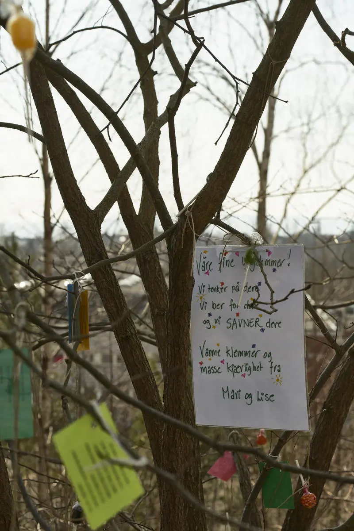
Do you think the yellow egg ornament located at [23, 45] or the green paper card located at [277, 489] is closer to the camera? yellow egg ornament
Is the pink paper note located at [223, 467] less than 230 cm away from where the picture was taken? Yep.
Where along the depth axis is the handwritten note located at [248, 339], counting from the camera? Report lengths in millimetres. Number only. 1398
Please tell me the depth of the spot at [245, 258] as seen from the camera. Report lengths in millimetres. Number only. 1396
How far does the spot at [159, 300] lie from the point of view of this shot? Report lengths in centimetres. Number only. 170.2
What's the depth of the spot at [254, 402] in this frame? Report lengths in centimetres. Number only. 138.7
